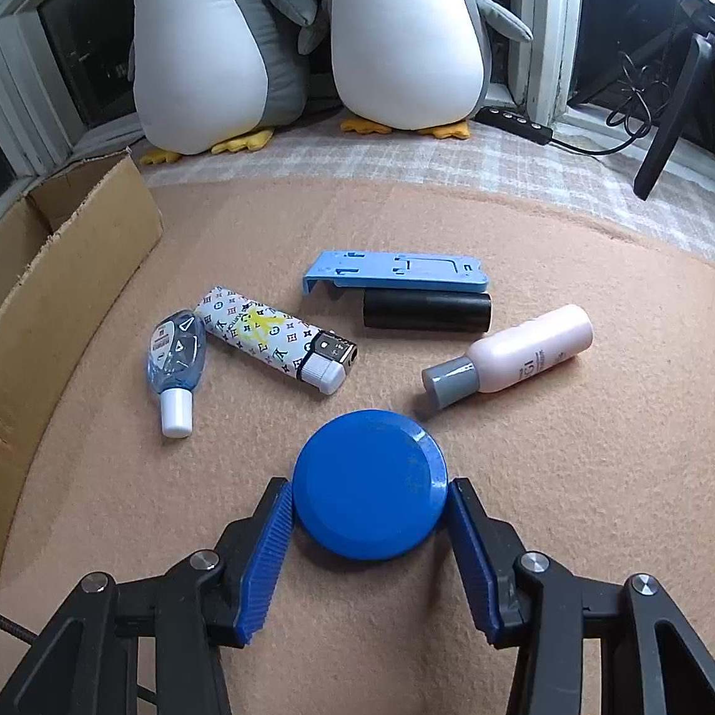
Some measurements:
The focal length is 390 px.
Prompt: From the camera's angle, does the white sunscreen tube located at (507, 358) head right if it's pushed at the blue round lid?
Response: No

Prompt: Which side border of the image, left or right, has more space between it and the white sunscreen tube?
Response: Left

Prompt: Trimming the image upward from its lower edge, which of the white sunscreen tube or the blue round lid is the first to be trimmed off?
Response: The blue round lid

